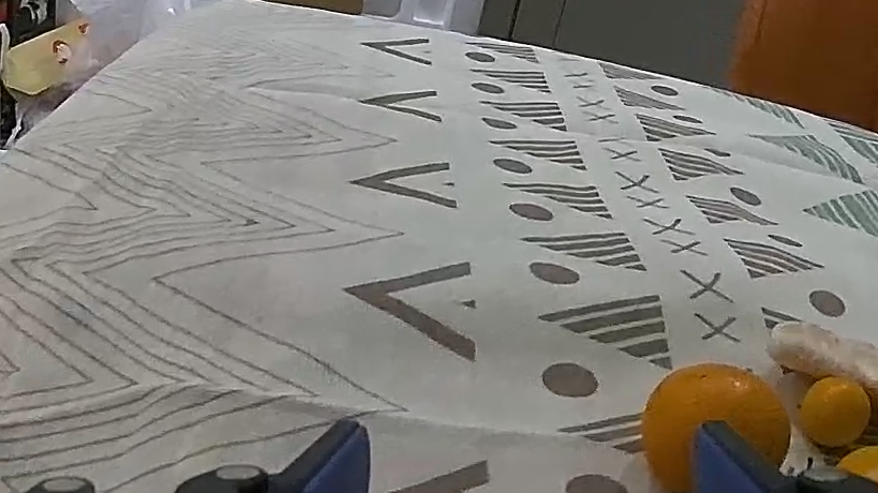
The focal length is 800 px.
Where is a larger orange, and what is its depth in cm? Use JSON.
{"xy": [694, 394], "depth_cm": 21.1}
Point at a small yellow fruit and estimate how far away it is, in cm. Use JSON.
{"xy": [837, 409], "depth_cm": 24.9}
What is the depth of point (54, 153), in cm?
27.9
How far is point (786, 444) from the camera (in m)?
0.210
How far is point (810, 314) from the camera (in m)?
0.317
